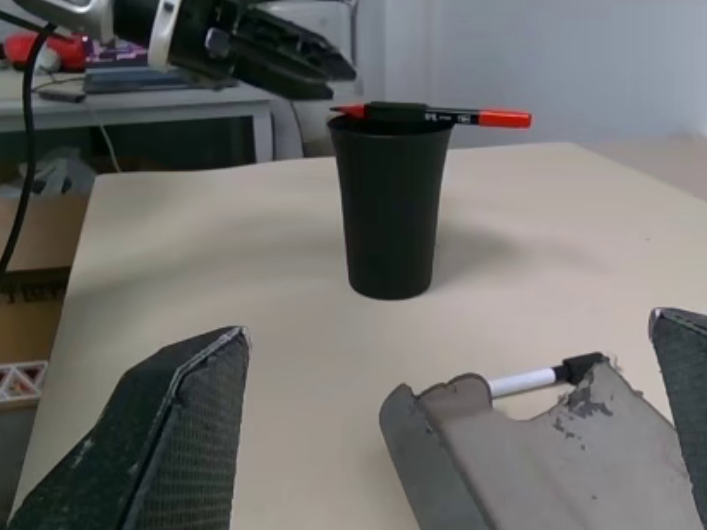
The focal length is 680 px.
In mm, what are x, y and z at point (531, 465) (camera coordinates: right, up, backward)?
(80, -90, -298)

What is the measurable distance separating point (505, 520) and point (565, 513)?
26mm

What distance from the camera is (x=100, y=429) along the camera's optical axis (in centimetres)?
6.8

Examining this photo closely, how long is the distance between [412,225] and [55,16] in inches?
9.37

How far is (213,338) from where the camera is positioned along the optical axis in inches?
3.45

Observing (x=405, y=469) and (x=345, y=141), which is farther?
(x=345, y=141)

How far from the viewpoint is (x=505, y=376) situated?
14.80 inches

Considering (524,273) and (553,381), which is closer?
(553,381)

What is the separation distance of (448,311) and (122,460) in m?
0.398

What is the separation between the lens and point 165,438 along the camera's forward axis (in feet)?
0.219

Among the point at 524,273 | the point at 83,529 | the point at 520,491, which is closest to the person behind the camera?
the point at 83,529

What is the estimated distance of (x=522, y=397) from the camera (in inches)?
14.11

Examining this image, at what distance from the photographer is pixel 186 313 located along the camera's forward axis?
45.8cm

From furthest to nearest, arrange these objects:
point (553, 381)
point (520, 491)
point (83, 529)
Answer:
point (553, 381) → point (520, 491) → point (83, 529)

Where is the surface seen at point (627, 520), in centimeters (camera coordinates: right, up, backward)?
(11.3, -10.5, -26.8)

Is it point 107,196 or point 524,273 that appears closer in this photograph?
point 524,273

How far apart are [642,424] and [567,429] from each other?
0.124ft

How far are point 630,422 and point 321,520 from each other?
0.484ft

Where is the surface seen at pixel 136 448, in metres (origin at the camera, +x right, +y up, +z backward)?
(-0.021, -0.018, -0.065)

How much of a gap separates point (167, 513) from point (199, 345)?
0.078 ft

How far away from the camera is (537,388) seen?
1.194 feet

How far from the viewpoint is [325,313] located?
0.453 meters

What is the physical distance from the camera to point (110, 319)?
1.489ft
